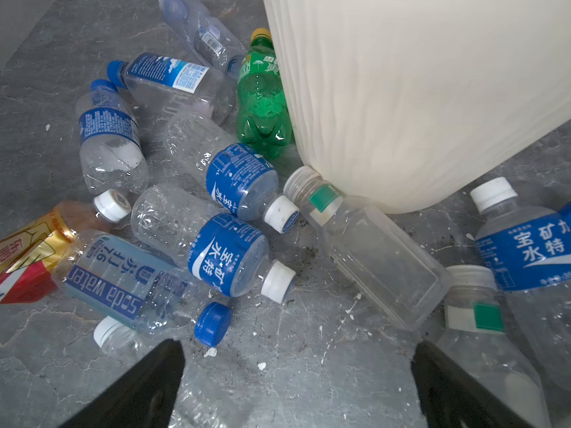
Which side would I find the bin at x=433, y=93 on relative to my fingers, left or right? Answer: The bin at x=433, y=93? right.
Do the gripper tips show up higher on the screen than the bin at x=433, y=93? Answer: No.
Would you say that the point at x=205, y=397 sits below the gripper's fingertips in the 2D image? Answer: Yes.
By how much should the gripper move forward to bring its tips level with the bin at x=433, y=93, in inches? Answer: 2.1 inches along the approach axis.
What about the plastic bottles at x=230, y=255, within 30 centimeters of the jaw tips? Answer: yes
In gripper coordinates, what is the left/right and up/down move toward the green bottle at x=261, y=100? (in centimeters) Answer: Shift 3.5 centimeters to the left and 7.4 centimeters up.
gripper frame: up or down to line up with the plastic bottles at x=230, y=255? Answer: Move the gripper down.
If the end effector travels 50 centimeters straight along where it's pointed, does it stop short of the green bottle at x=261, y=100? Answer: no
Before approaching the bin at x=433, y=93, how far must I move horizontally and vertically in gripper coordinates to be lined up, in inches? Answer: The sideways and vertical offset from the gripper's axis to the bin at x=433, y=93 is 2.4 inches to the right and 3.3 inches up.
